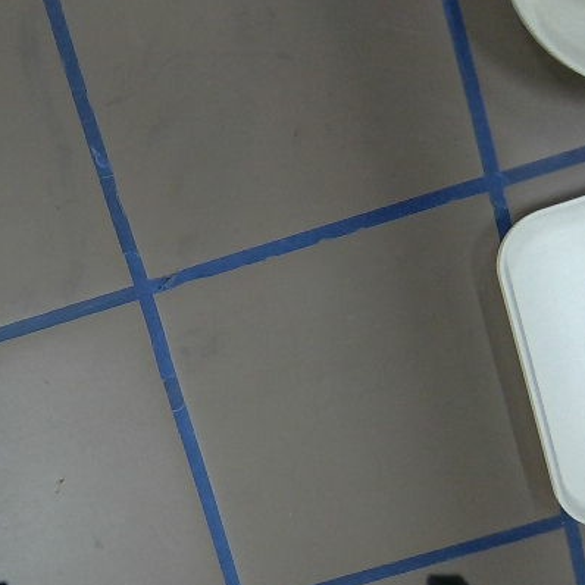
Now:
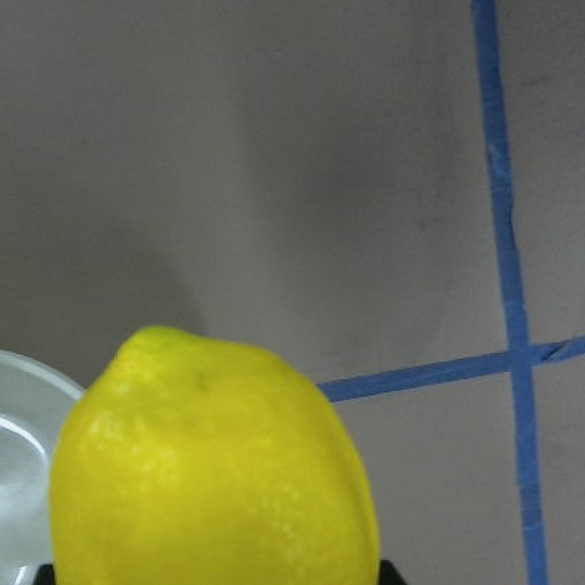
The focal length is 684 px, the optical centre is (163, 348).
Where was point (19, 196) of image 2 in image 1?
out of view
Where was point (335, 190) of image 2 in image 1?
out of view
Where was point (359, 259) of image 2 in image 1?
[19, 235]
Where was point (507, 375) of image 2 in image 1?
[137, 302]
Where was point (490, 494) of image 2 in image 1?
[144, 389]
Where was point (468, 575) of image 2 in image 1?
[141, 449]
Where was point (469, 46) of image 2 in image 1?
[63, 85]
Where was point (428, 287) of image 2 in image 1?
[69, 248]
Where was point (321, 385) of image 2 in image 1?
[10, 325]
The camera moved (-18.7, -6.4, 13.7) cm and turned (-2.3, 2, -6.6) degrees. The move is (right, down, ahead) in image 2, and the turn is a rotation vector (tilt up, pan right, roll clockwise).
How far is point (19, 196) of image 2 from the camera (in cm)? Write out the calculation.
Same point in image 1: out of view, so can't triangulate
Estimated depth ≈ 29.9 cm
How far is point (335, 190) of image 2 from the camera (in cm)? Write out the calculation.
Same point in image 1: out of view, so can't triangulate
Estimated depth ≈ 29.9 cm
